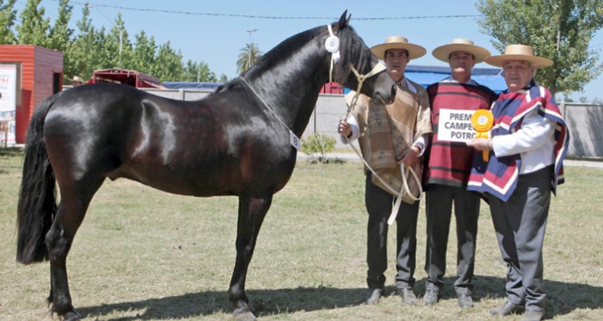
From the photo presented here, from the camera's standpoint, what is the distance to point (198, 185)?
14.0ft

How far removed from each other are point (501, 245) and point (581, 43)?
60.5 ft

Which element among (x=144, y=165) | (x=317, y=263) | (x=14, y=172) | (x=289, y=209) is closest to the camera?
(x=144, y=165)

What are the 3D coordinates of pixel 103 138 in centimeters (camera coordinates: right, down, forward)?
(-143, -16, 400)

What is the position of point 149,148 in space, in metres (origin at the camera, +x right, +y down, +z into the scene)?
(-1.12, -0.09, 4.11)

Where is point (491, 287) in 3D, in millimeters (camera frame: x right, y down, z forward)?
(1874, 1256, 5457)

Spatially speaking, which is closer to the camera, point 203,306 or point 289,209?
point 203,306

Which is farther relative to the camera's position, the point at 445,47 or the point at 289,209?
the point at 289,209

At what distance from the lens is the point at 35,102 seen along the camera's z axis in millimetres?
21297

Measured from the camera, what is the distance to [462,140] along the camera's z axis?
15.3 ft

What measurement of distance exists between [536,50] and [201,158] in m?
19.2

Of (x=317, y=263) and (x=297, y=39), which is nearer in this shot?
(x=297, y=39)

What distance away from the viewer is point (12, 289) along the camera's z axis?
498 cm

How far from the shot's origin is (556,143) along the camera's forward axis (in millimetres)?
4473

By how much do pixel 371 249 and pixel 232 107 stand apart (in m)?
1.80

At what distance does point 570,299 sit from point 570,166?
13.5 m

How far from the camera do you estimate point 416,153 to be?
4750 mm

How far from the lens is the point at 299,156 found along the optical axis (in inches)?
739

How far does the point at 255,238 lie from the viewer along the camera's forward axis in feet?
14.6

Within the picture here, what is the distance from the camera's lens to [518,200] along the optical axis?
14.6 ft

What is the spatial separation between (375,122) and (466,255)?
1.43m

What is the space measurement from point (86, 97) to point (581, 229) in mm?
7182

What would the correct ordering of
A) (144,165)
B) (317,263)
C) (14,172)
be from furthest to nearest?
(14,172), (317,263), (144,165)
